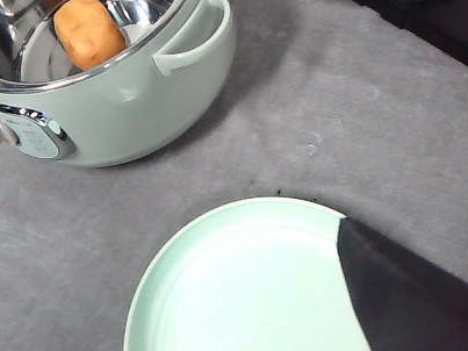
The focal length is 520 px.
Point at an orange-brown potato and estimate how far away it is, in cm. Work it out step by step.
Position in the image: (92, 38)
Edges: (63, 44), (111, 17)
Size in the image = √((111 − 63)² + (44 − 17)²) = 55 px
Physical size ≈ 4.9 cm
Distance = focal length × physical size ÷ size in the image = 520 × 4.9 ÷ 55 = 46.3 cm
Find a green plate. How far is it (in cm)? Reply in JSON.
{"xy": [242, 308], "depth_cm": 37.2}
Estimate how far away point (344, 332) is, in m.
0.342
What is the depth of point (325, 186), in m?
0.410
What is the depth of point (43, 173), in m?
0.509
